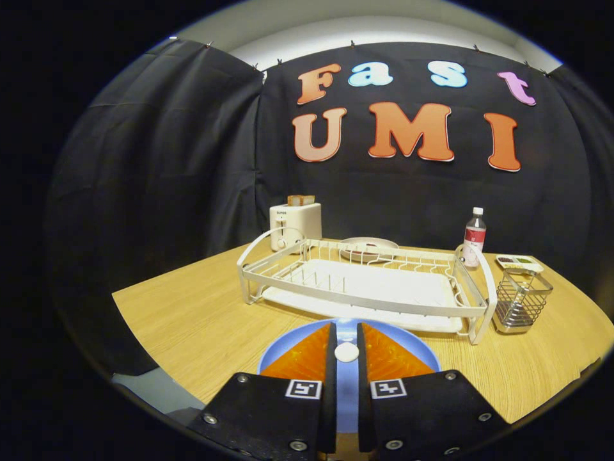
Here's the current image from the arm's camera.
Question: Report the depth value at the spot at x=496, y=351.
Answer: 137 millimetres

Question: Report the depth value at the light wooden desk located at x=198, y=320.
Answer: 318 millimetres

Question: Report the depth value at the spot at x=481, y=246.
Answer: 408 millimetres

Question: Report the depth value at the spot at x=254, y=329.
Answer: 295 millimetres

Question: Report the depth value at the spot at x=414, y=233.
Answer: 775 millimetres

